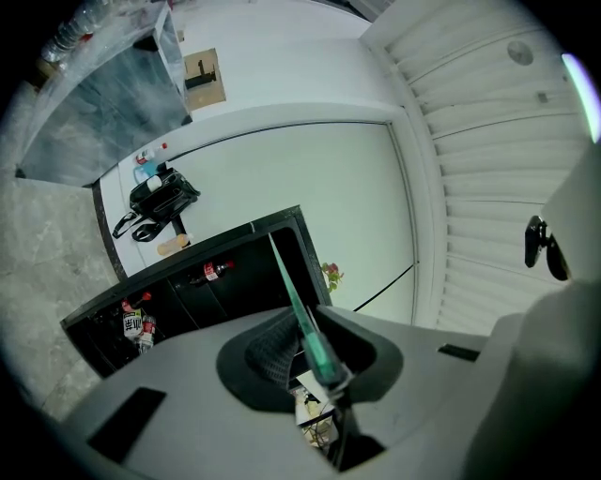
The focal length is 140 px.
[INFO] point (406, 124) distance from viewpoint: 108 centimetres
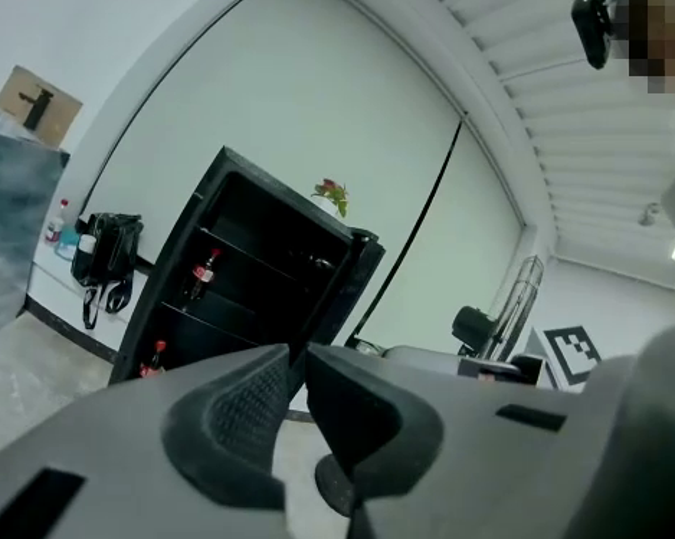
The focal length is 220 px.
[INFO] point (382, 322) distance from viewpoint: 156 centimetres
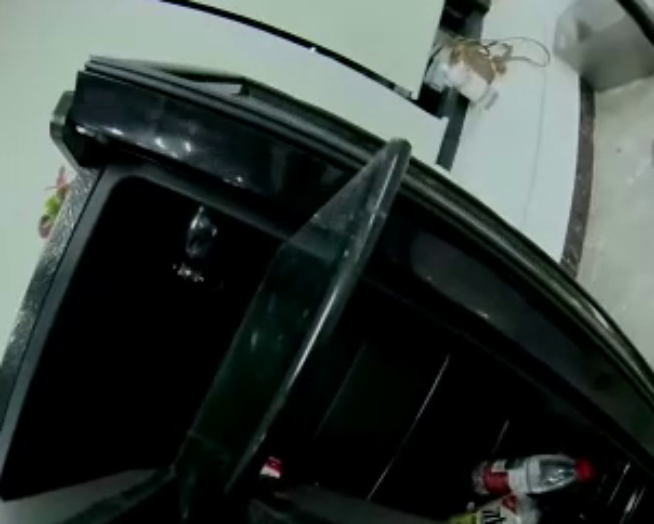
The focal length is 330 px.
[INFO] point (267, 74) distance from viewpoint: 95 centimetres
